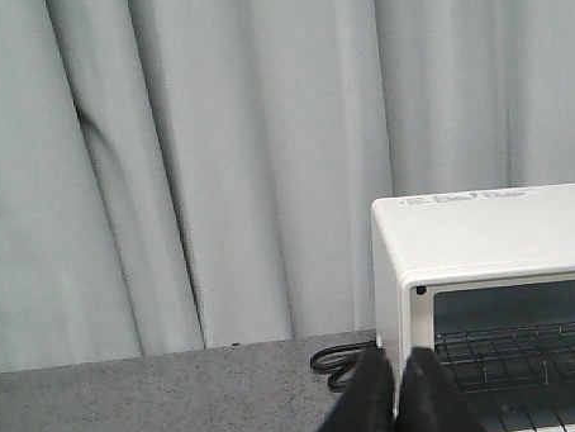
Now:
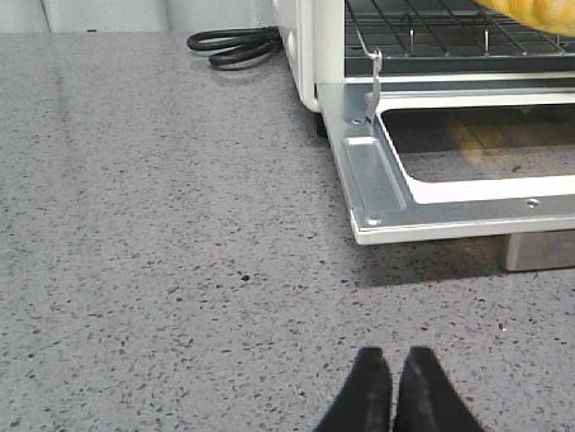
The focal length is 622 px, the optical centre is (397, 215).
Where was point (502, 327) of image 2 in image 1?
out of view
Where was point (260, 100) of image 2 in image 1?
hidden
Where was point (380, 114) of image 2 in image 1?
out of view
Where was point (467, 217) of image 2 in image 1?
out of view
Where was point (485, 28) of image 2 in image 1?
[544, 348]
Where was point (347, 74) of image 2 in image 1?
out of view
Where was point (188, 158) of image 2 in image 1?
out of view
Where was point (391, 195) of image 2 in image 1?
out of view
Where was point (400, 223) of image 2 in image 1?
out of view
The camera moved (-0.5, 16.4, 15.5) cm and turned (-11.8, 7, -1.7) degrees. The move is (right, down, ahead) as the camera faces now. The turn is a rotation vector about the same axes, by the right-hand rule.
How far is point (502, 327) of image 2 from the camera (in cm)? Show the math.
Same point in image 1: out of view, so can't triangulate
Estimated depth ≈ 26.9 cm
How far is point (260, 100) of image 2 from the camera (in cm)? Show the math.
Same point in image 1: hidden, so can't triangulate
Estimated depth ≈ 47.7 cm
